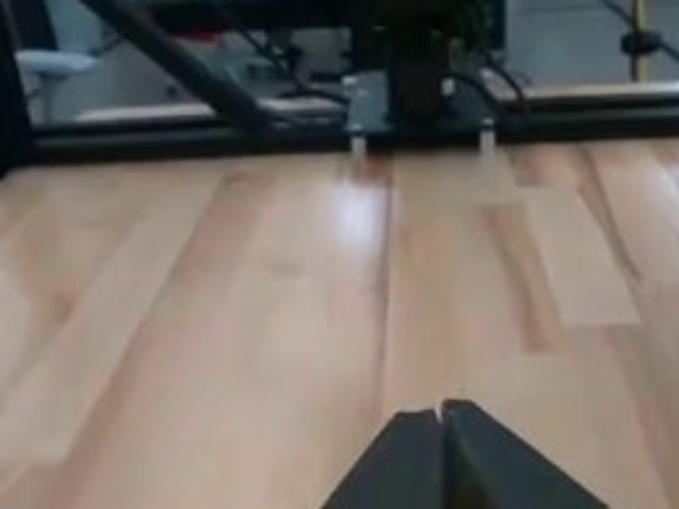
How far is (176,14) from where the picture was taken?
1.253 meters

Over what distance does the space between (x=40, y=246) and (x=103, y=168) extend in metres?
0.166

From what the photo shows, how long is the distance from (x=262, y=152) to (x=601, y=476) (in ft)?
1.581

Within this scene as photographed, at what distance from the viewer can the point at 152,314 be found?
49.1cm

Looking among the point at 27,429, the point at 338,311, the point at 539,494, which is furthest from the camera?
the point at 338,311

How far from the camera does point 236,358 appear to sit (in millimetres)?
439

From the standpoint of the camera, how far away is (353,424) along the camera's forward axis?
0.379 meters

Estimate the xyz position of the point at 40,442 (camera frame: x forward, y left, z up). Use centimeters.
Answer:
(38.5, 13.5, -8.6)

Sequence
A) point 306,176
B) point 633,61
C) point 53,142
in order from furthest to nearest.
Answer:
point 633,61 → point 53,142 → point 306,176

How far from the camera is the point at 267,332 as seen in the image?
0.459 meters

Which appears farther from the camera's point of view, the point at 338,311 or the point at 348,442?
the point at 338,311

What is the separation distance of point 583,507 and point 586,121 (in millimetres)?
685

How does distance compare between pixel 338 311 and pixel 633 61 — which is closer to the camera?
pixel 338 311

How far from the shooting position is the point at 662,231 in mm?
540

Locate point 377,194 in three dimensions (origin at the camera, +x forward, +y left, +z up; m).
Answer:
(0.637, -0.029, 0.044)

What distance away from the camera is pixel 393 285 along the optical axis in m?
0.500

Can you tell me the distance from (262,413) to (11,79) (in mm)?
475

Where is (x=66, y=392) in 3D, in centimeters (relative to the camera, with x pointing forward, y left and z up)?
(42.2, 13.5, -6.9)

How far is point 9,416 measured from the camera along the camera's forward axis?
0.406 m

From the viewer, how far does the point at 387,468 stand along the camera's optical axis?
83mm

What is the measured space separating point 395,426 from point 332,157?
0.636m

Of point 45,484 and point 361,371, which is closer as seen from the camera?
point 45,484

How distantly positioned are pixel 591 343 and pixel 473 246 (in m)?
0.132
